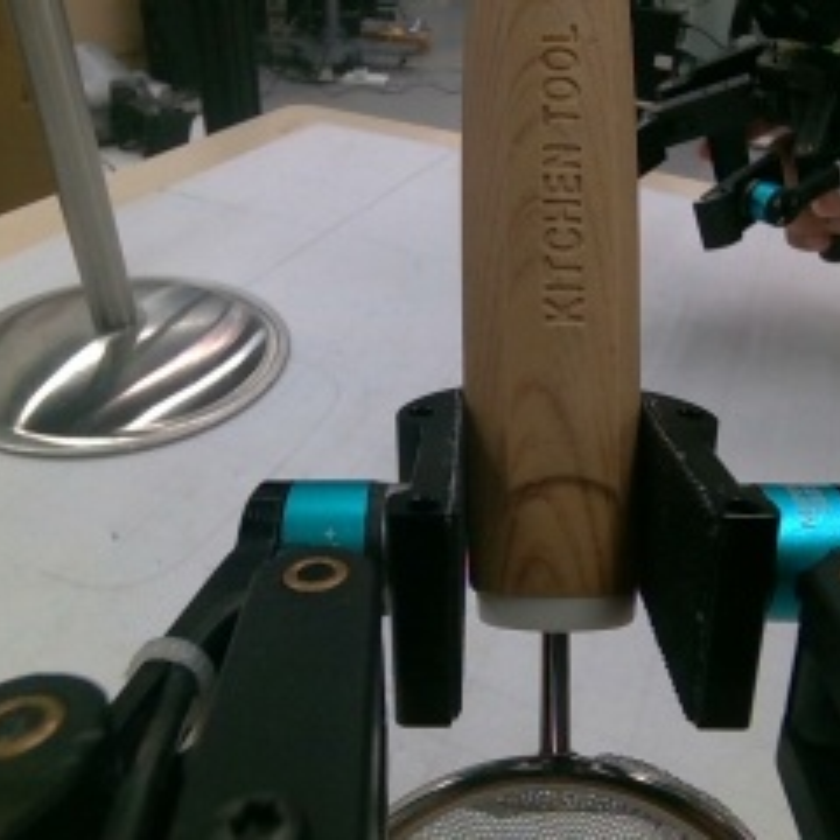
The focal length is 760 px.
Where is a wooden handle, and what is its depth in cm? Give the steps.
Pixel: (551, 236)
Endpoints: (463, 315), (635, 315)
Size in pixels = 635 − 463 = 172 px
Actual size ≈ 2.0 cm
Distance = focal length × actual size / size in pixels = 760 × 2.0 / 172 = 8.8 cm
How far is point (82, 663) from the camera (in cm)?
21.9
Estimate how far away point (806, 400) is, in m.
0.359
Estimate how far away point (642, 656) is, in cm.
23.6
